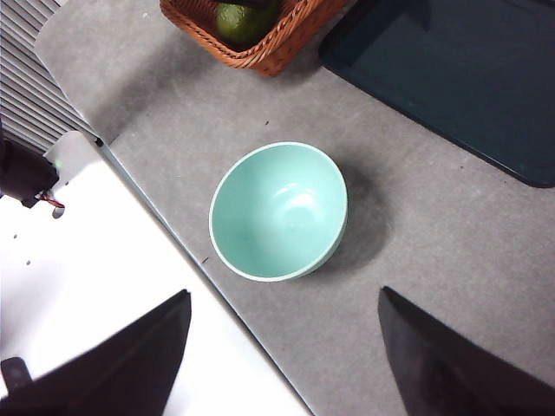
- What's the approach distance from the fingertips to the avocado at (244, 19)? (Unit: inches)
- Around 14.2 in to go.
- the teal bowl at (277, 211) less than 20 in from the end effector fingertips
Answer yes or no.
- Yes.
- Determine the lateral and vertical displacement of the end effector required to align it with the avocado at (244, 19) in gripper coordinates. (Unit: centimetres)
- The sideways and vertical offset from the gripper's axis to the avocado at (244, 19) is 4.3 cm to the left and 10.7 cm up.
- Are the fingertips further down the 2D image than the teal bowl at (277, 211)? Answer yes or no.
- Yes.
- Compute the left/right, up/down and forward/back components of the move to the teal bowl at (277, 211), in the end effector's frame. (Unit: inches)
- Shift 0.3 in to the left, 2.5 in down and 9.3 in forward.
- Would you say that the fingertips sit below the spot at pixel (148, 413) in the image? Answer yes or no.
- No.
